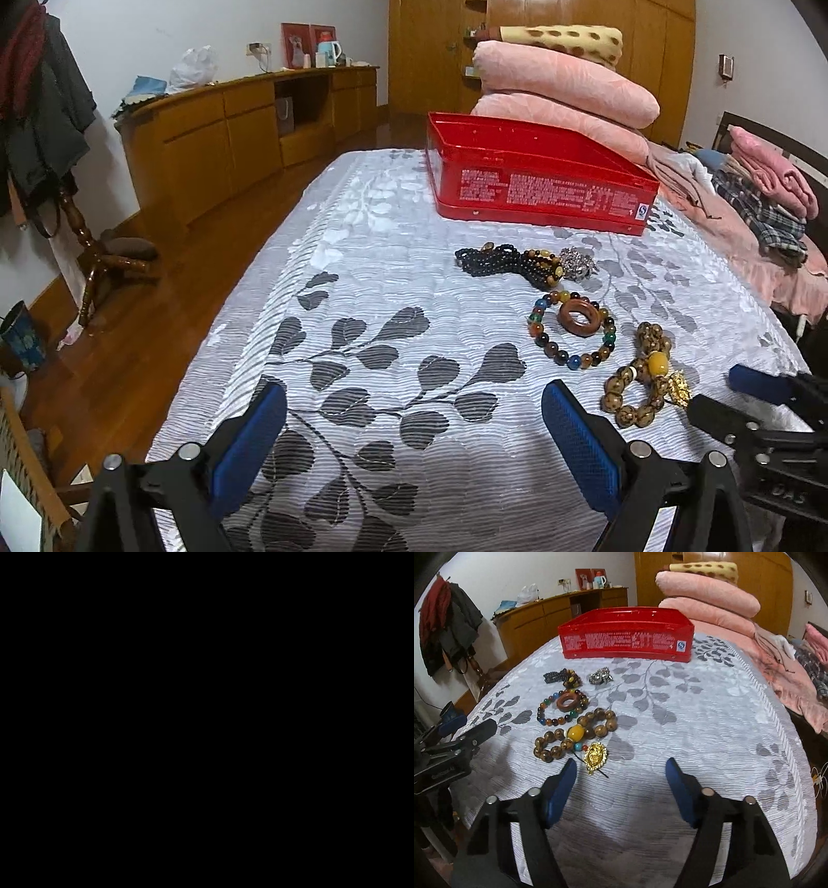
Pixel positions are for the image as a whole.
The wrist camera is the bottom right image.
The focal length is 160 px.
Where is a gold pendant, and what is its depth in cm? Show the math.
Position in the image: (595, 756)
Endpoints: (589, 775), (601, 743)
Size in the image = √((601 - 589)² + (775 - 743)²) = 34 px
Real size ≈ 3.0 cm
Depth = focal length × real size / size in the image = 160 × 3.0 / 34 = 14.1 cm
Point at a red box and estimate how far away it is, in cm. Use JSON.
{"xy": [626, 637], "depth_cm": 23.6}
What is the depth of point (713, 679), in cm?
21.1
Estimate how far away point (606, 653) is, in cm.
26.4
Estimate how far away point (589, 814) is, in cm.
10.1
